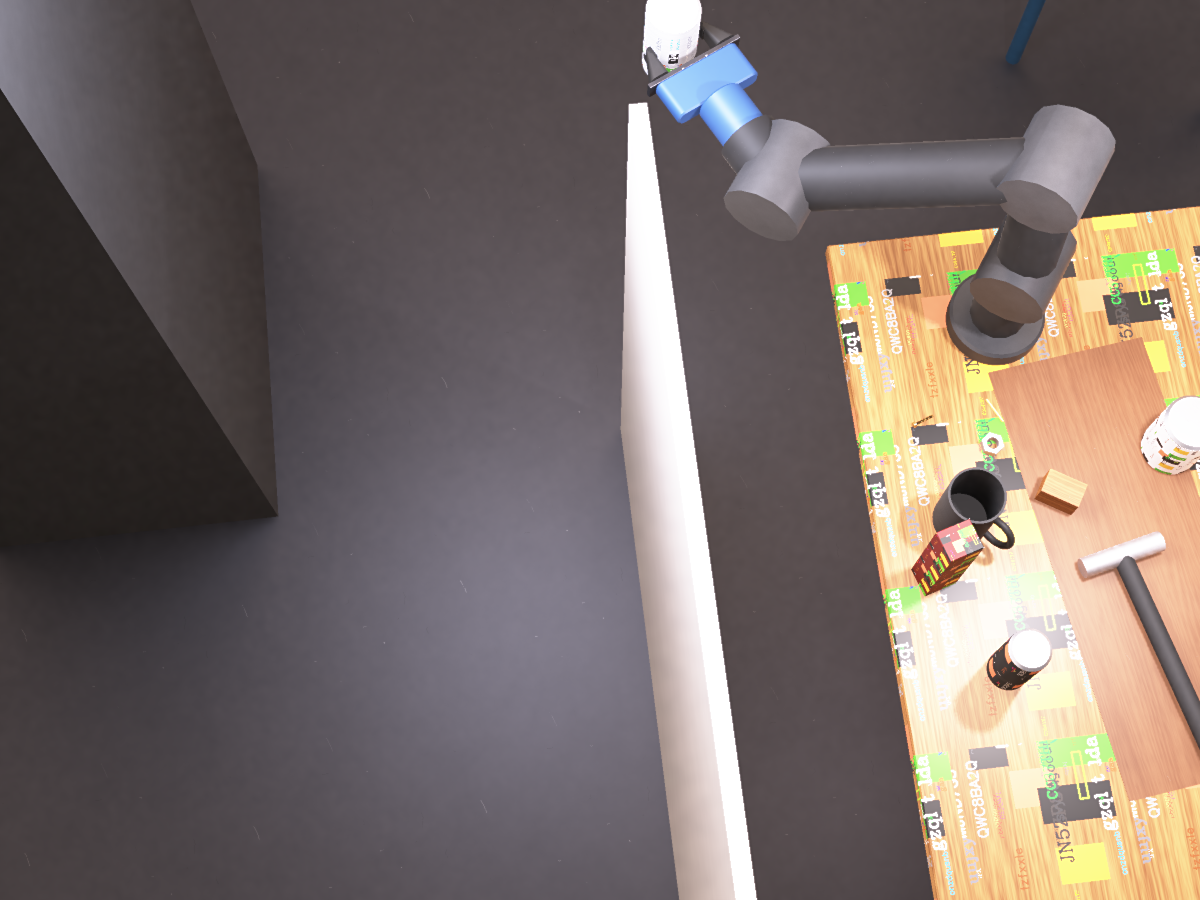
[request] how far between the surface at <392, 755> and the block at pixel <1061, 491>
[reply] ~4.0ft
[request] i need the depth for the surface at <908, 838>
[reply] ~9.4ft
[request] Which object, the can at pixel <1019, 659> or the surface at <321, 699>, has more distance to the camera?
[reply] the surface at <321, 699>
